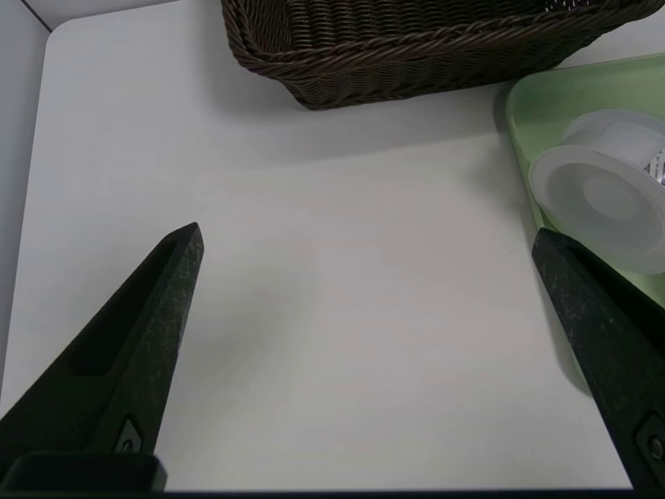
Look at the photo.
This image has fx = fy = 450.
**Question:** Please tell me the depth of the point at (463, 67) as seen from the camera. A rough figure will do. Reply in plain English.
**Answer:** About 34 centimeters.

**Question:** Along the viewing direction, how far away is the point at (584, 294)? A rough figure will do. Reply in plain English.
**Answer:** It's 10 centimeters away.

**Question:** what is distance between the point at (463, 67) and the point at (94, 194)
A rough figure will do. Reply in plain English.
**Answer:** That's roughly 33 centimeters.

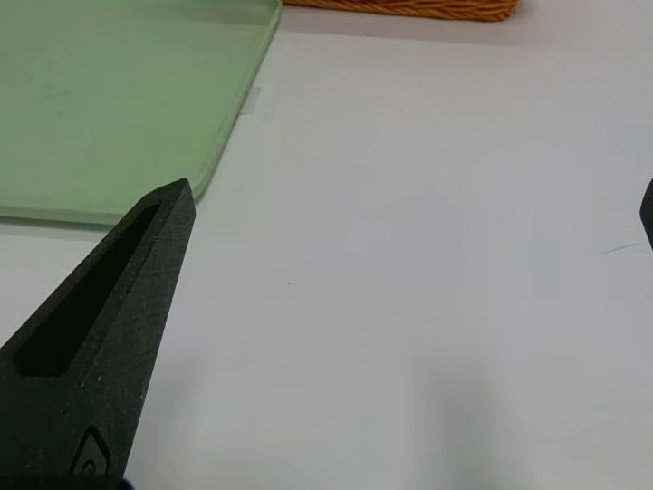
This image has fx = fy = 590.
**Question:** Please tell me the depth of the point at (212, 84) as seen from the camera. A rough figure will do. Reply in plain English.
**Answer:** About 36 centimeters.

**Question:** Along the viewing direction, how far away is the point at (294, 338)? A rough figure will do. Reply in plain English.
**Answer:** It's 22 centimeters away.

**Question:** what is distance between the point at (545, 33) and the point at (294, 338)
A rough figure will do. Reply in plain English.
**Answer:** That's roughly 33 centimeters.

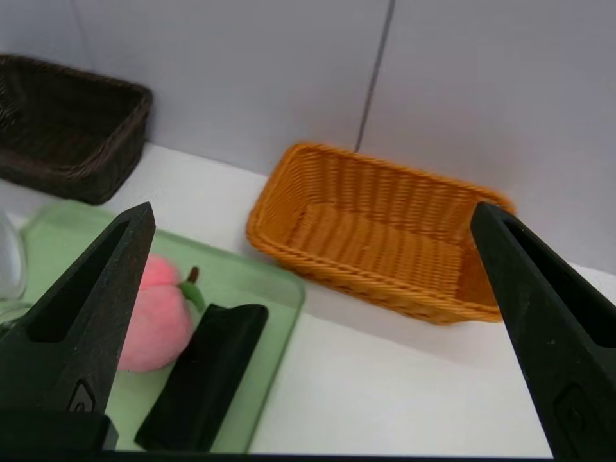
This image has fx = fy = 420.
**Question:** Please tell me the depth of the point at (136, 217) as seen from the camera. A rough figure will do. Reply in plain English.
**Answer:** About 10 centimeters.

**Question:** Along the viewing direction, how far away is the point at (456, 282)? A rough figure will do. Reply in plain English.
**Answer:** It's 53 centimeters away.

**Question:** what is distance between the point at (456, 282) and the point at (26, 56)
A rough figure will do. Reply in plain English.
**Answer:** That's roughly 71 centimeters.

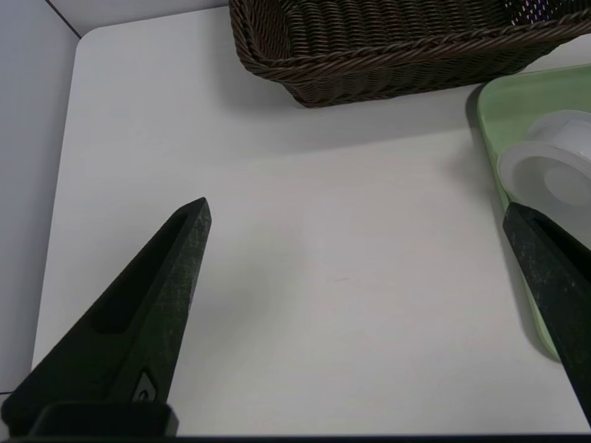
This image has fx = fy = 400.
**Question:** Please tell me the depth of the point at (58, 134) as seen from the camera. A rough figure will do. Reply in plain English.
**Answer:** About 45 centimeters.

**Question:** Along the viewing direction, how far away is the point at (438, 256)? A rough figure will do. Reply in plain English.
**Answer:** It's 33 centimeters away.

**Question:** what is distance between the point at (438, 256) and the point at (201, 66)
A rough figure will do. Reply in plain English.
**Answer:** That's roughly 33 centimeters.

